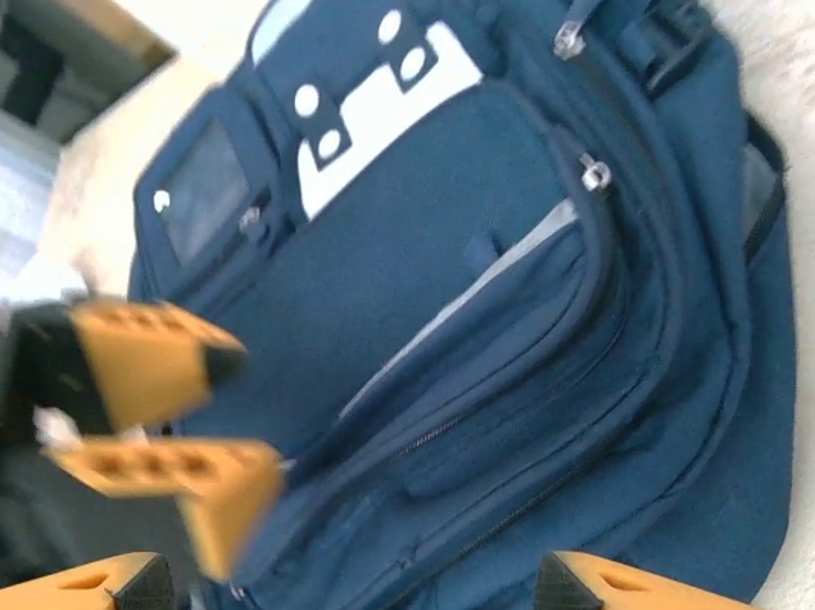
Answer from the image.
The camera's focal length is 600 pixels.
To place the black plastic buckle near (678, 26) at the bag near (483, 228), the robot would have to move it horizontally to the left in the image.
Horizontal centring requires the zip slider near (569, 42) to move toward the left.
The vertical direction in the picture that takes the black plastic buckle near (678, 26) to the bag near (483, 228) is down.
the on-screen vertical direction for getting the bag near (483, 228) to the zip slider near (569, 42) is up
